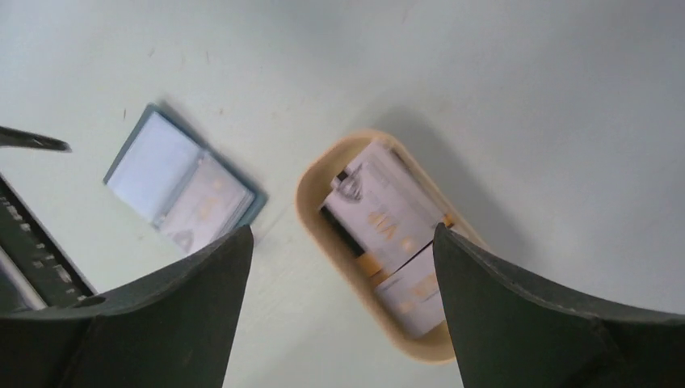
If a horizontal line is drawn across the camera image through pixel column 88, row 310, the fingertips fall above it.
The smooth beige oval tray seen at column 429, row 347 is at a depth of 0.273 metres.
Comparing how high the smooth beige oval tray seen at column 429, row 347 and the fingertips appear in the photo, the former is lower.
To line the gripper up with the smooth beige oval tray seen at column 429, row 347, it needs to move 0.068 metres right.
